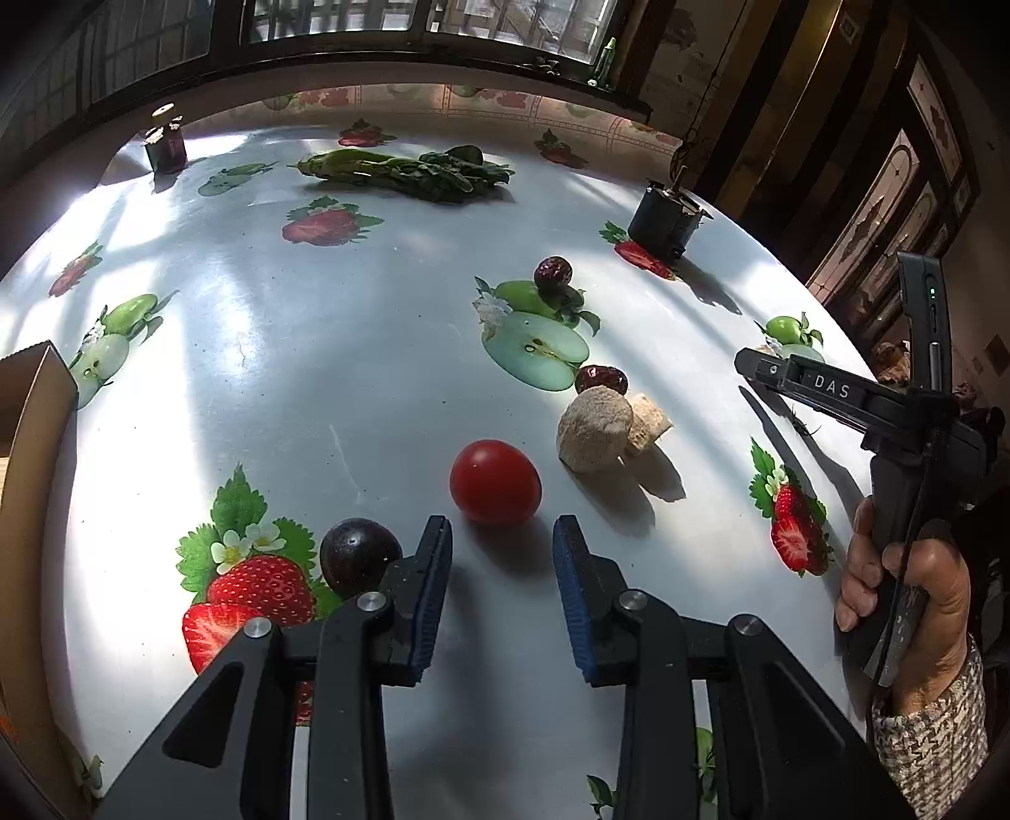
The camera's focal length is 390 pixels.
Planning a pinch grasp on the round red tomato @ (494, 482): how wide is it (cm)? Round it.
Best guess: 3 cm.
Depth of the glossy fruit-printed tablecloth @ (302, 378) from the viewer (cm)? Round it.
Roughly 16 cm.
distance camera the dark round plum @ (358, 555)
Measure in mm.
Somewhere near 104 mm.
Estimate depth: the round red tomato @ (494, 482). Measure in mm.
The round red tomato @ (494, 482) sits about 121 mm away.
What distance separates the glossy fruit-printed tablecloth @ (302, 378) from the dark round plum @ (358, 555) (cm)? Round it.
Roughly 9 cm.
